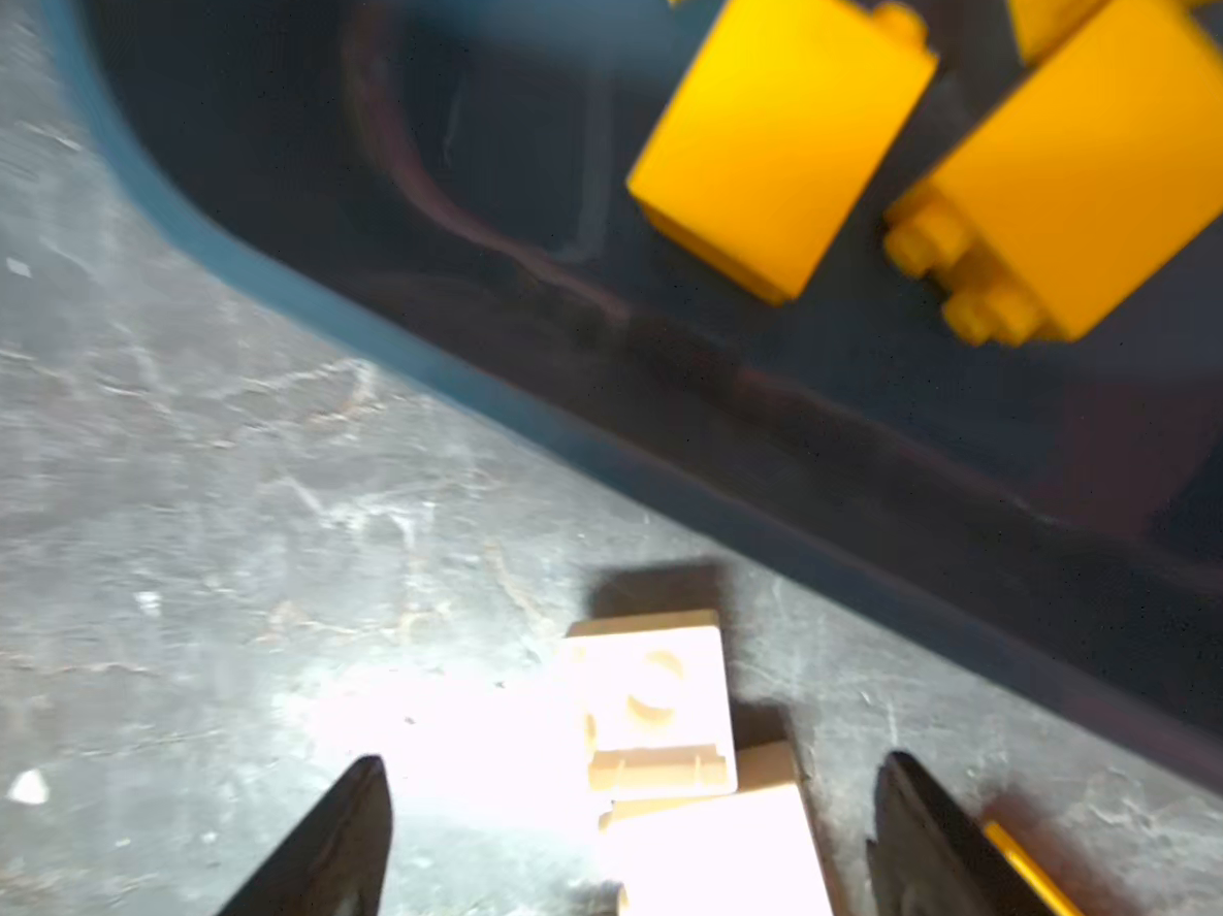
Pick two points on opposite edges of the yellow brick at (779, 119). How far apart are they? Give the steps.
Actual size: about 3.2 cm
Opposite edges: (691, 66), (871, 175)
Size in the image = sqrt((871 - 691)^2 + (175 - 66)^2) = 210 px
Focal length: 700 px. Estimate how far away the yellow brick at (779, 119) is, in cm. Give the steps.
Depth = focal length * actual size / size in the image = 700 * 3.2 / 210 = 10.7 cm
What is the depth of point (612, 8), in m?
0.14
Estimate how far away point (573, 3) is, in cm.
13.9
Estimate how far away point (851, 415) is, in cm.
13.8
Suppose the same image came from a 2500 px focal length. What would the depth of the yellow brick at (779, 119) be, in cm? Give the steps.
Depth = focal length * actual size / size in the image = 2500 * 3.2 / 210 = 38.1 cm
